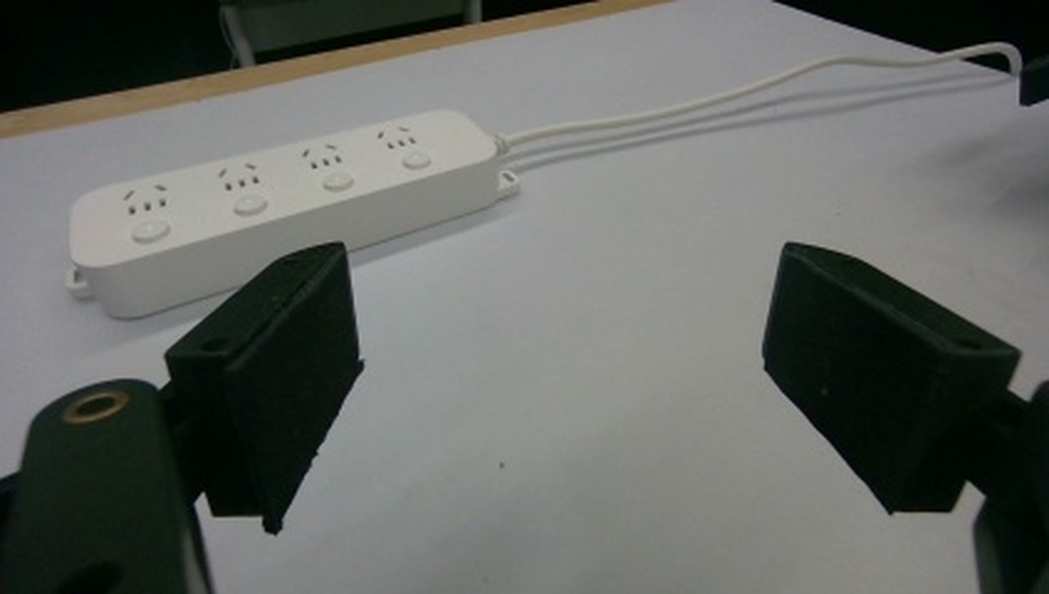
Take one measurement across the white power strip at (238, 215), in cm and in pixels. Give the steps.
True span ≈ 20.2 cm
Edge pixels: (72, 267), (490, 137)
Apparent span = sqrt((490 - 72)^2 + (267 - 137)^2) = 438 px
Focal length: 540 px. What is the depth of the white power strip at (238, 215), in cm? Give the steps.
Distance = focal length * true span / apparent span = 540 * 20.2 / 438 = 24.9 cm
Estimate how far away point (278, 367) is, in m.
0.076
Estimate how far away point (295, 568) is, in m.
0.168
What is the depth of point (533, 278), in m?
0.269
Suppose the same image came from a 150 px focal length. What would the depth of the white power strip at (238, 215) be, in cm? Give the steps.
Distance = focal length * true span / apparent span = 150 * 20.2 / 438 = 6.9 cm
